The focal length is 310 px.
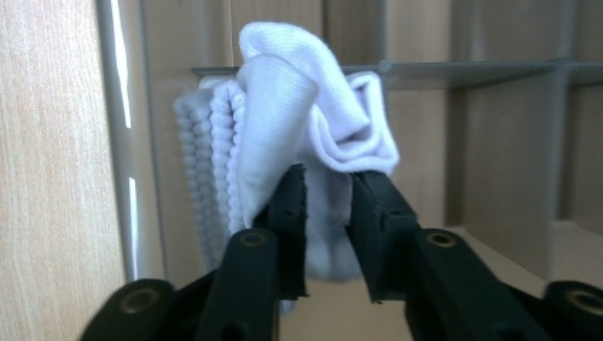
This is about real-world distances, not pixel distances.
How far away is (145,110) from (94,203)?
0.171 feet

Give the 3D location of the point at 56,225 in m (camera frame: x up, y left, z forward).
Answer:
(-0.026, 0.117, 0.146)

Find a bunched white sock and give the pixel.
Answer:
(299, 134)

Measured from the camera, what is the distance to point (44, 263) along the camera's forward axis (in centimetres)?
14.8

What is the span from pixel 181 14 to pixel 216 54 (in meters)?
0.026

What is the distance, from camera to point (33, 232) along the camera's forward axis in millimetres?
145

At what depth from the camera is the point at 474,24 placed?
0.152 meters

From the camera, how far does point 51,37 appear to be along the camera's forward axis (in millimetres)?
138

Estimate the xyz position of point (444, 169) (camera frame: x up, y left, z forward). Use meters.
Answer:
(0.000, -0.074, 0.160)

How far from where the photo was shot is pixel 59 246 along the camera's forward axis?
0.147m

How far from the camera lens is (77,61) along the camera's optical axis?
140mm

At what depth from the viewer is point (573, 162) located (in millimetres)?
160

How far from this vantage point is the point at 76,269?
15.0 cm

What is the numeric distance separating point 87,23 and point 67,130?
49 mm

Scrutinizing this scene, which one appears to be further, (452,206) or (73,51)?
(452,206)

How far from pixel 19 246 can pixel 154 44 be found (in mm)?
115
